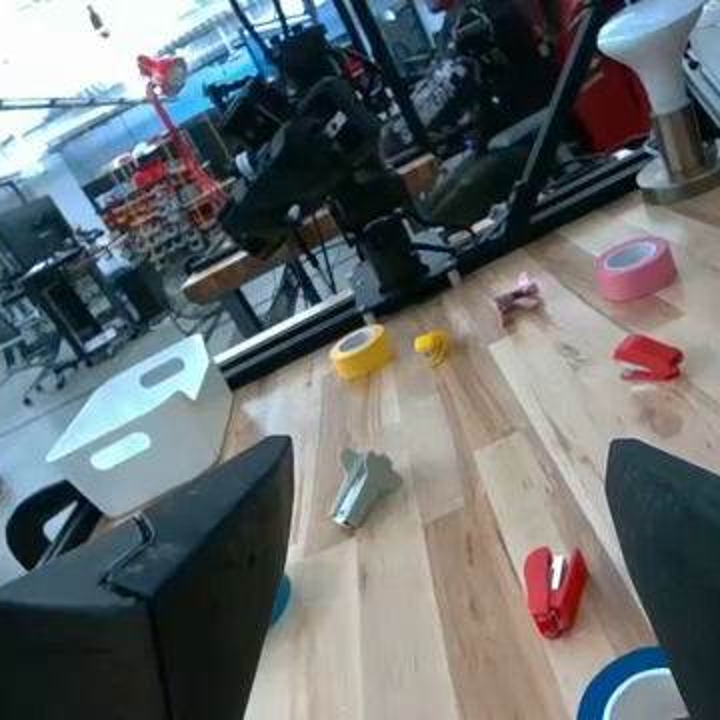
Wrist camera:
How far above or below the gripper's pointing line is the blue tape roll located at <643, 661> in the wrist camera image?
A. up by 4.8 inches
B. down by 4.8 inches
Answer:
B. down by 4.8 inches
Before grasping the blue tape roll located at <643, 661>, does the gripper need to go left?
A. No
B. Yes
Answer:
A. No
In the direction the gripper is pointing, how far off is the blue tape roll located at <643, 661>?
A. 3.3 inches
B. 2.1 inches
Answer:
A. 3.3 inches
